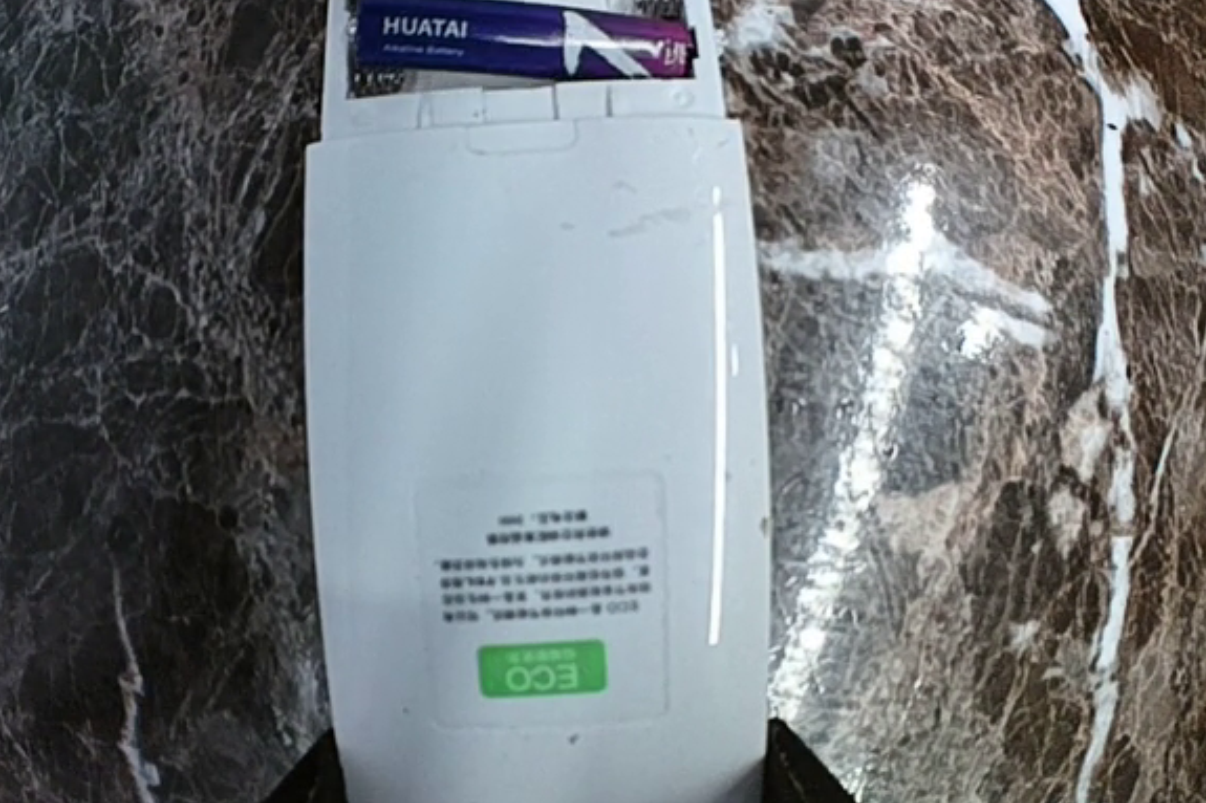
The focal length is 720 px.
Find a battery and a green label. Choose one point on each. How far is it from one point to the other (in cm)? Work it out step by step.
Battery: pixel (401, 32), depth ≈ 8.3 cm
Green label: pixel (561, 667), depth ≈ 7.9 cm
Difference across the image ≈ 8.0 cm
Depth difference = 8.3 - 7.9 = 0.4 cm
Distance = sqrt(difference across the image^2 + depth difference^2) = sqrt(8.0^2 + 0.4^2) = 8.0 cm
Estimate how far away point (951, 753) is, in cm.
9.3
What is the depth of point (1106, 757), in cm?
9.1
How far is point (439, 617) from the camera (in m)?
0.079
